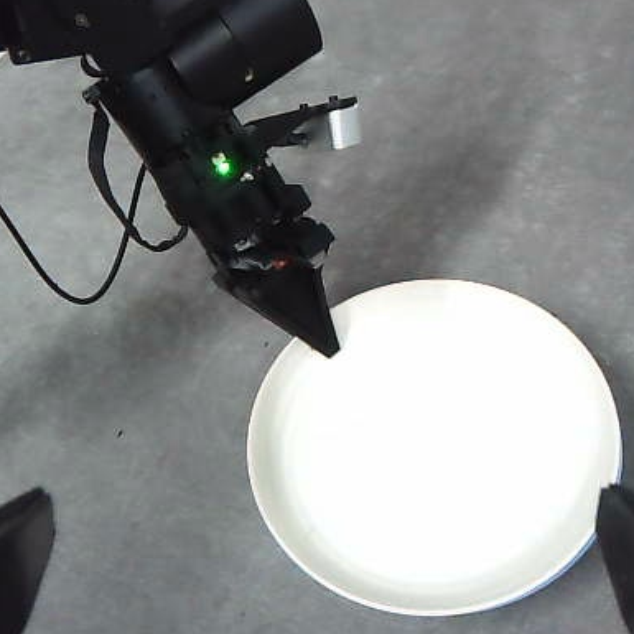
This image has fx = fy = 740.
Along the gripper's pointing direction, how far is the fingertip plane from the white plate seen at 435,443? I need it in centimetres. around 29.5 centimetres
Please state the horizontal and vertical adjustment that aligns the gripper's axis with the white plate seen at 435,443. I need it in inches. 2.7 inches right, 6.2 inches down
